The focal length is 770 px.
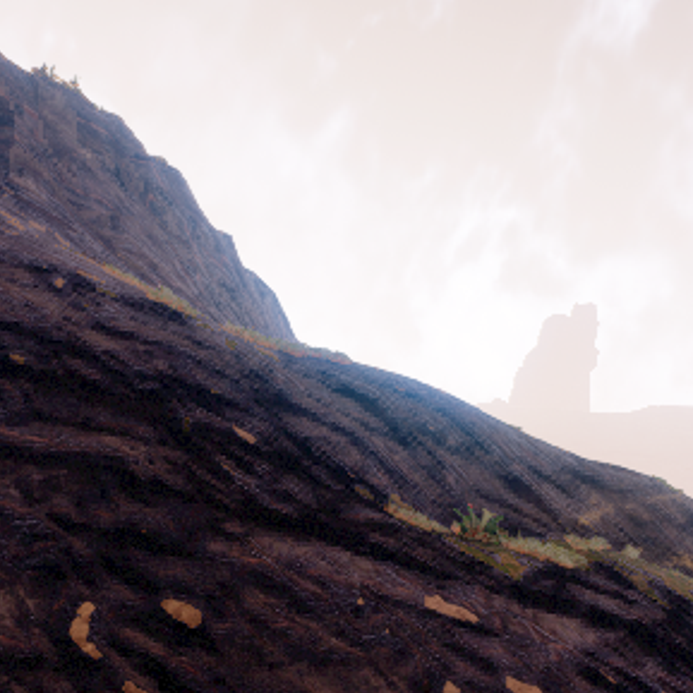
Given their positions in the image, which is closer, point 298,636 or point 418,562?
point 298,636

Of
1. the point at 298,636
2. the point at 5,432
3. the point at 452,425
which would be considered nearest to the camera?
the point at 298,636

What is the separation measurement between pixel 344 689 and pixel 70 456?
3.88 m

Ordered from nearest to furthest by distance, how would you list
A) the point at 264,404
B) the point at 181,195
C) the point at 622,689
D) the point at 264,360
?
the point at 622,689 < the point at 264,404 < the point at 264,360 < the point at 181,195

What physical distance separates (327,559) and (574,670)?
2.47 meters

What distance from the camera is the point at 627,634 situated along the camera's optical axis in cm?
804

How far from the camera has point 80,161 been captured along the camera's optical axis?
29764 millimetres

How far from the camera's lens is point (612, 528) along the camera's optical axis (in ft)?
44.9

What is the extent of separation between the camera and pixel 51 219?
74.0ft

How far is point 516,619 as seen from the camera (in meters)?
7.44

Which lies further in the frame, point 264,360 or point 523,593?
point 264,360

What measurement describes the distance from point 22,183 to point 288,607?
22.1m

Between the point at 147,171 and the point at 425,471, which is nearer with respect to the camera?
the point at 425,471

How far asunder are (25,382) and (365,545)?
4511 mm

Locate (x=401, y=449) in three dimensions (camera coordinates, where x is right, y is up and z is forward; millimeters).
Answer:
(826, -1689, 12125)

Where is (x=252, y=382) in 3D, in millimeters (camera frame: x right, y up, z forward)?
(-1448, -601, 11565)

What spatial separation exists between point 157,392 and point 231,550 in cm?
340

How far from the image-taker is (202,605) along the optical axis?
6112 millimetres

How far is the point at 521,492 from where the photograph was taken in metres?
13.0

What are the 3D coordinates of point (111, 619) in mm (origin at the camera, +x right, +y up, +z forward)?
(-1853, -2155, 5616)

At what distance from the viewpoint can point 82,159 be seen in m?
30.0

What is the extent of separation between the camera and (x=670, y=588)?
992cm

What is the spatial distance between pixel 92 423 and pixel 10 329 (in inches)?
101
